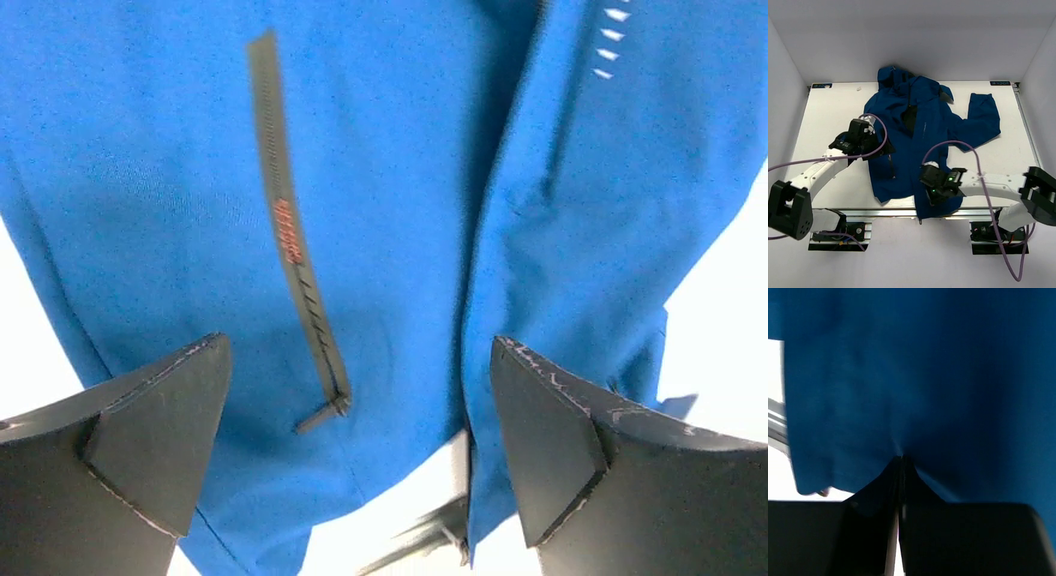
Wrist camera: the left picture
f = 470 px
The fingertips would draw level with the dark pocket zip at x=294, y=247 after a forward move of 2.8 in.
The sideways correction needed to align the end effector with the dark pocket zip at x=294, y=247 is 1.3 in left.
